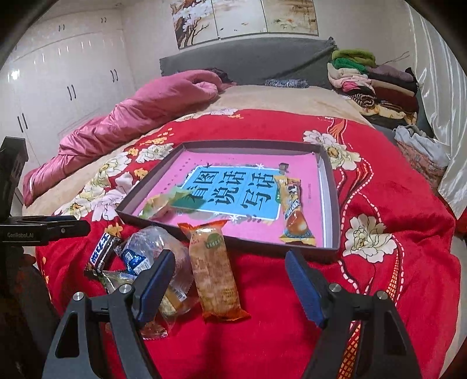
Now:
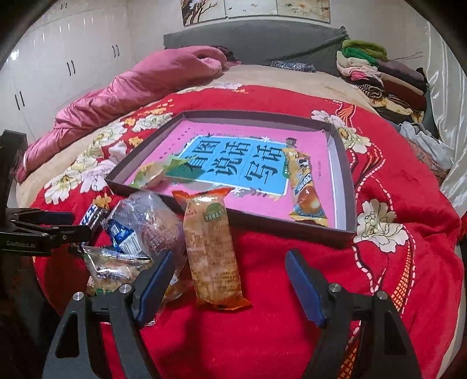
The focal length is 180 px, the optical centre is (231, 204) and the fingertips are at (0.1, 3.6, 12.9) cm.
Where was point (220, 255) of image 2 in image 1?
[220, 275]
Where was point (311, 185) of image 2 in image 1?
[298, 210]
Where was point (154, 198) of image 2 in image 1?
[162, 229]
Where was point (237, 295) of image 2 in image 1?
[236, 307]
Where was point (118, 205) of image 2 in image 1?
[132, 237]
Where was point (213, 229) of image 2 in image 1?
[213, 255]
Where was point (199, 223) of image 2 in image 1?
[202, 249]
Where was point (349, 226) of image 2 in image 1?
[335, 244]
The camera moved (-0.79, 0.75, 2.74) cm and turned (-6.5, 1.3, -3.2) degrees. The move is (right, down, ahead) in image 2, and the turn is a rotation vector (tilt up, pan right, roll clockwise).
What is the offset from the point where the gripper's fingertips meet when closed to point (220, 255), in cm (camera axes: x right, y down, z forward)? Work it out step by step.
Match in image 1: (220, 275)
Lens distortion: small
With the camera's turn undone = (220, 275) rotated by (6.5, -1.3, 3.2) degrees = (213, 252)
Parallax in x = 213 − 220 = -7 px, too small to triangulate
Depth by eye ≈ 12.3 cm
Right of the camera = (x − centre x) × depth ÷ focal length = (220 − 231) × 12.3 ÷ 180 = -0.8 cm
Down from the camera = (y − centre y) × depth ÷ focal length = (255 − 204) × 12.3 ÷ 180 = 3.5 cm
Offset = (right, down, depth) − fingertips = (-0.8, 3.5, 12.3) − (0.1, 3.6, 12.9) = (-0.9, -0.1, -0.6) cm
Is that point where the fingertips would close? yes
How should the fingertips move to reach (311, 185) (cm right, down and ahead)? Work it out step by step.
Match in image 1: (298, 210)
Lens distortion: too large to triangulate
Depth by eye ≈ 16.0 cm
Right of the camera ≈ 7.7 cm
Down from the camera ≈ -1.8 cm
Offset = (right, down, depth) − fingertips = (7.7, -1.8, 16.0) − (0.1, 3.6, 12.9) = (7.6, -5.4, 3.1) cm
Is that point where the fingertips would close? no
